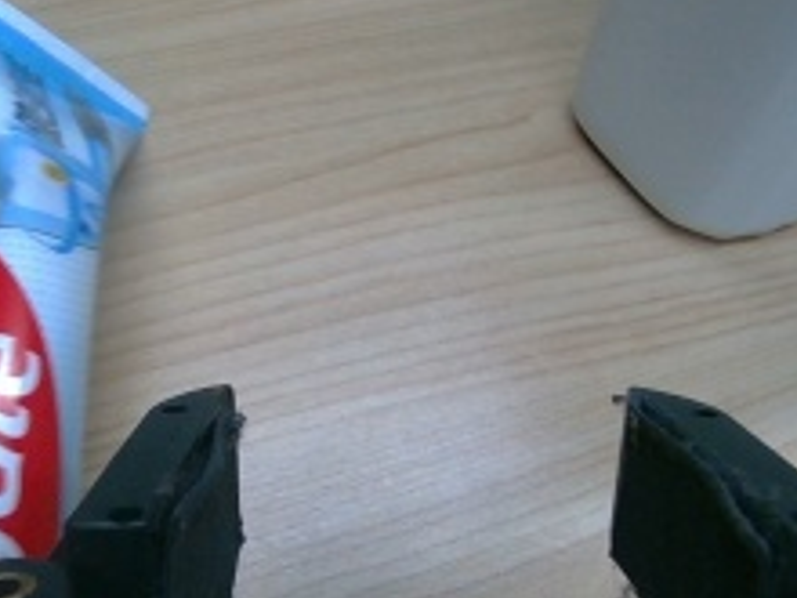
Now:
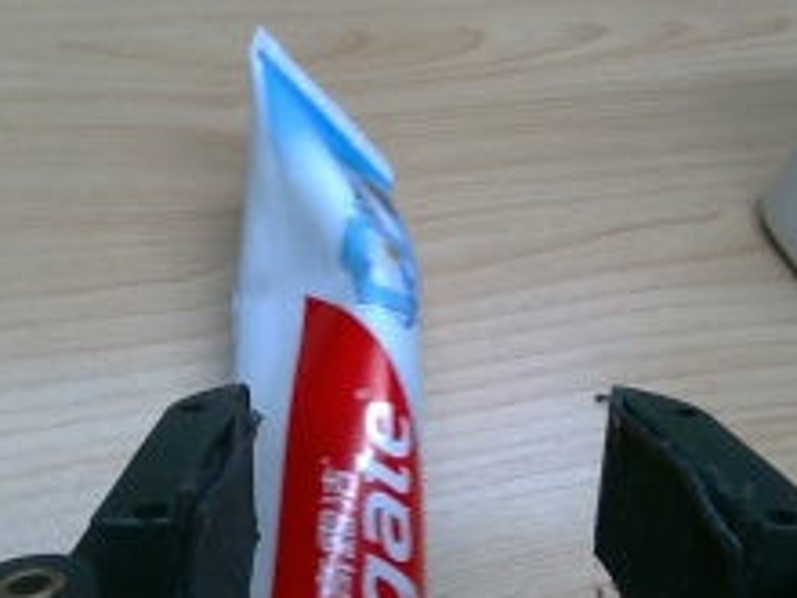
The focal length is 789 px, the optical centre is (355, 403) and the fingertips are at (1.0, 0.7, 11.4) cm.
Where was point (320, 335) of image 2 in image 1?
out of view
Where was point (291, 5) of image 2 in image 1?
out of view
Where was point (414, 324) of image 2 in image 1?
[75, 249]
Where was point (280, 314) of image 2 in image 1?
out of view
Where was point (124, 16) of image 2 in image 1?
out of view
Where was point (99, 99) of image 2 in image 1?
out of view
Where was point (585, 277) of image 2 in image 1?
[364, 197]
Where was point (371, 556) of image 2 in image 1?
out of view
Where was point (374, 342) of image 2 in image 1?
[3, 270]
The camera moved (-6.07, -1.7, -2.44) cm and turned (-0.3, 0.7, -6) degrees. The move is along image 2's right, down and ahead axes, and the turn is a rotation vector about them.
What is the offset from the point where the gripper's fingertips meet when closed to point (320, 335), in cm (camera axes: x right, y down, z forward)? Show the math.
In image 1: out of view, so can't triangulate
Depth ~ 15.9 cm
Right of the camera = (x - centre x) * depth / focal length = (320 - 355) * 15.9 / 789 = -0.7 cm
Down from the camera = (y - centre y) * depth / focal length = (335 - 403) * 15.9 / 789 = -1.4 cm
Offset = (right, down, depth) - fingertips = (-0.7, -1.4, 15.9) - (1.0, 0.7, 11.4) = (-1.7, -2.1, 4.5) cm
Between the fingers? no
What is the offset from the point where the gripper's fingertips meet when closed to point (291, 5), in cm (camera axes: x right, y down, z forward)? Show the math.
In image 1: out of view, so can't triangulate
Depth ~ 27.1 cm
Right of the camera = (x - centre x) * depth / focal length = (291 - 355) * 27.1 / 789 = -2.2 cm
Down from the camera = (y - centre y) * depth / focal length = (5 - 403) * 27.1 / 789 = -13.7 cm
Offset = (right, down, depth) - fingertips = (-2.2, -13.7, 27.1) - (1.0, 0.7, 11.4) = (-3.2, -14.4, 15.7) cm
Between the fingers? no
